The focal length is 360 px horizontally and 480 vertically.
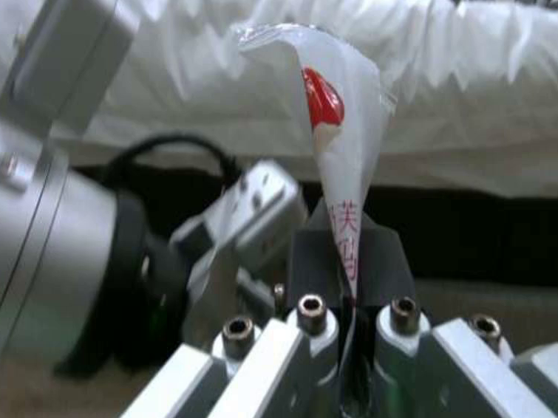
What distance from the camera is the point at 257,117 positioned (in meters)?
0.53

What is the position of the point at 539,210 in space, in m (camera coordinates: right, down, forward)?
(0.447, 0.002, 0.581)

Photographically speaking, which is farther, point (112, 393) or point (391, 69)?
point (112, 393)

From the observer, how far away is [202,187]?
595mm

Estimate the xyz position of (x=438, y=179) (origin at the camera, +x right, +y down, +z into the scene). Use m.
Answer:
(0.257, -0.035, 0.564)

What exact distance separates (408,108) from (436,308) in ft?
0.94

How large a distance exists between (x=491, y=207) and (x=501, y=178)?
0.173ft

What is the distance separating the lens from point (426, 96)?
0.50 m

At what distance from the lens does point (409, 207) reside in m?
0.59

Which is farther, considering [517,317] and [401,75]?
[517,317]

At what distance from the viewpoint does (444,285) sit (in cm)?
61.2

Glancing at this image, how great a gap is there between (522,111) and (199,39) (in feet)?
1.53

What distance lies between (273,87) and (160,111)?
161mm

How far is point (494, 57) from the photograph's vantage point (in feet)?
1.61

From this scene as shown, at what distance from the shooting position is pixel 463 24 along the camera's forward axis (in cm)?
50.3

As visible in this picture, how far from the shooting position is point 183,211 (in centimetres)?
61.5

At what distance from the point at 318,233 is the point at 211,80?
0.43 meters

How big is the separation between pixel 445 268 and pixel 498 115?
22.0cm

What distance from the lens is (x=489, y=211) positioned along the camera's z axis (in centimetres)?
58.7

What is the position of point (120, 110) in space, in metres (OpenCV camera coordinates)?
(-0.222, -0.103, 0.530)

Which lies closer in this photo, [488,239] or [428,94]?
[428,94]
